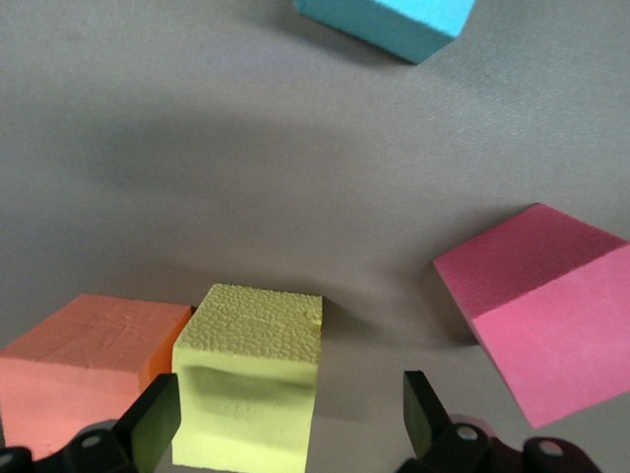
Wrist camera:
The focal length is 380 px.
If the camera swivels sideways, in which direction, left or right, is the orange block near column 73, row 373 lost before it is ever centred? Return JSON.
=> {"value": "right"}
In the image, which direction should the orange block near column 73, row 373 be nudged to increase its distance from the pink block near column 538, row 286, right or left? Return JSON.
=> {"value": "left"}
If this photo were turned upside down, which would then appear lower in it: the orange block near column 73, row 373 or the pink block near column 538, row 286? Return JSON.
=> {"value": "the pink block"}
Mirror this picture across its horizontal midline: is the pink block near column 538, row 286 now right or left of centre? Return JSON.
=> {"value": "right"}
